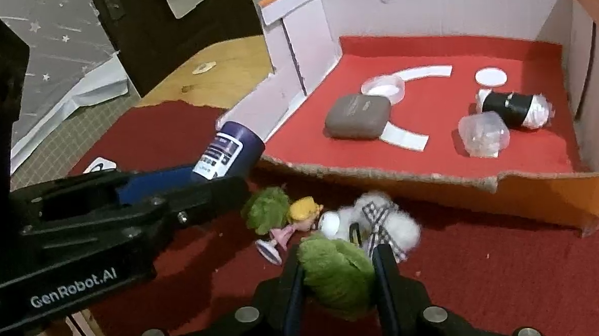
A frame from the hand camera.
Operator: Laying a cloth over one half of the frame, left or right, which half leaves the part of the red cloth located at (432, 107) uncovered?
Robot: left
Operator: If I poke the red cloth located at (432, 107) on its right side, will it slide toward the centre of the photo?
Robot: yes
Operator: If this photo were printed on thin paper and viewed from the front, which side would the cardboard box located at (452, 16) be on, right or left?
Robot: right
